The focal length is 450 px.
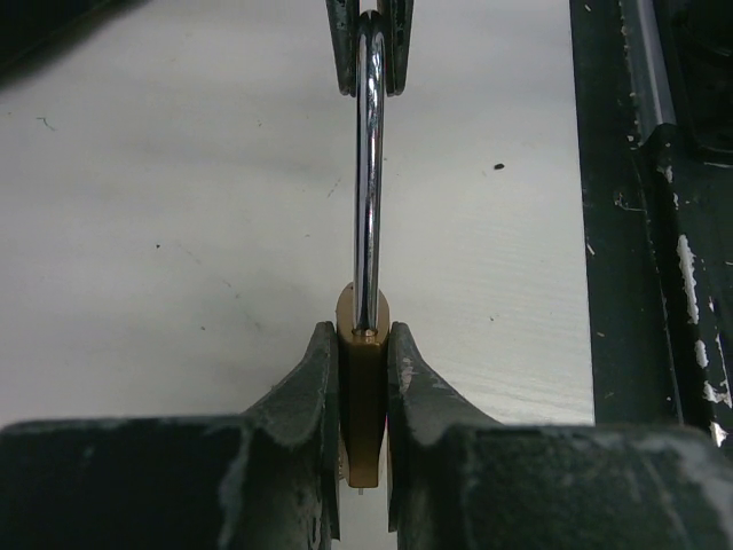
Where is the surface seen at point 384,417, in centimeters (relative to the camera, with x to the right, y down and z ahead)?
(0.3, 3.9, 12.1)

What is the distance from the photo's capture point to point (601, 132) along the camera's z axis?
0.278 meters

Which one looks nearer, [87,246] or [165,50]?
[87,246]

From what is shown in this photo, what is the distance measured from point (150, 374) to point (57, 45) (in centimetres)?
24.7

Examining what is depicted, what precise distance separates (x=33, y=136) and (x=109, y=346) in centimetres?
14.9

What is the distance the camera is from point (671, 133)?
0.250 metres

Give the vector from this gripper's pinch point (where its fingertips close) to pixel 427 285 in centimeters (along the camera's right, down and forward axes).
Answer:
(2.8, -1.4, 6.0)

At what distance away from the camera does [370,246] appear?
0.117 metres

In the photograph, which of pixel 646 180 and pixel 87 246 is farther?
pixel 646 180

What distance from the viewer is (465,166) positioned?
0.797 ft

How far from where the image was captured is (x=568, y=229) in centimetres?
22.4

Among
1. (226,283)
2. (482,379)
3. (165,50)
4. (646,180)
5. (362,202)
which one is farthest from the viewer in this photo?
(165,50)

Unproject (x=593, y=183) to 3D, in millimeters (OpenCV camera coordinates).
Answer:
(129, -53, 259)

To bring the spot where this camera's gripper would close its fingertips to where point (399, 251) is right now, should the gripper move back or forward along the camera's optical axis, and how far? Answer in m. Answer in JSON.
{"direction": "forward", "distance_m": 0.069}

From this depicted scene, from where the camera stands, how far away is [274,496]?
0.046 meters

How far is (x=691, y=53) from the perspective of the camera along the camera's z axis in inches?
10.64

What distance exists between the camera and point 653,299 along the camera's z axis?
0.736ft

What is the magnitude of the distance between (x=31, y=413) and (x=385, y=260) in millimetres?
164

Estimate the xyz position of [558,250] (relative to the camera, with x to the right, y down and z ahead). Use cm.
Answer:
(9.1, -1.2, 21.9)

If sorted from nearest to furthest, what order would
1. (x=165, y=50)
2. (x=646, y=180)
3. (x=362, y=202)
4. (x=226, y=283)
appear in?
1. (x=362, y=202)
2. (x=226, y=283)
3. (x=646, y=180)
4. (x=165, y=50)

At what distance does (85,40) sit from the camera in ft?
0.970

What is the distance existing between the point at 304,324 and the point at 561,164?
6.44 inches

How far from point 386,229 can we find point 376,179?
109mm

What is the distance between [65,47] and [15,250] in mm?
157

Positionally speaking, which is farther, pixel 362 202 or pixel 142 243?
pixel 142 243

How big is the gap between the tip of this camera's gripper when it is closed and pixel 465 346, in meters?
0.065

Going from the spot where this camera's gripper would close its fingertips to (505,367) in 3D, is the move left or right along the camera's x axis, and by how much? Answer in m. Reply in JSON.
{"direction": "right", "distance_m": 0.059}
